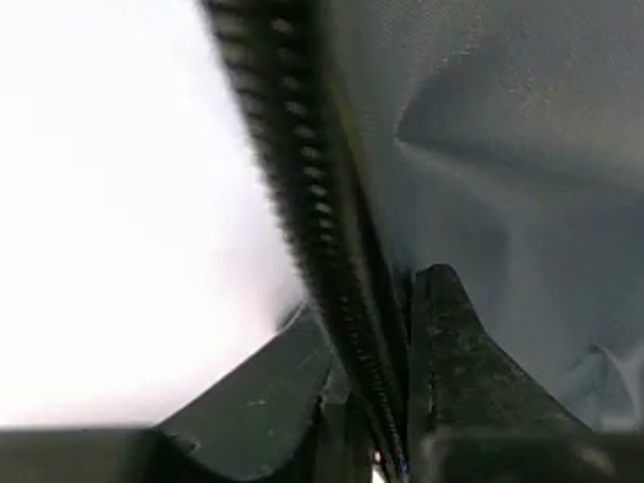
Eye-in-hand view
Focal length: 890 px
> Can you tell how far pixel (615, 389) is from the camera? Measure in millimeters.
~308 millimeters
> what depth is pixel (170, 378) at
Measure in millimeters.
~392 millimeters
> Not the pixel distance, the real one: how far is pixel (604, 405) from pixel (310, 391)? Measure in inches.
~9.5 inches
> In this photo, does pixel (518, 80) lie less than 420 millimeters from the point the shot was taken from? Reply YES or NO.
YES
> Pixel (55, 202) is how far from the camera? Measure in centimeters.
~27.1 centimeters
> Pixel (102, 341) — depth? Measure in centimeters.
~35.1 centimeters
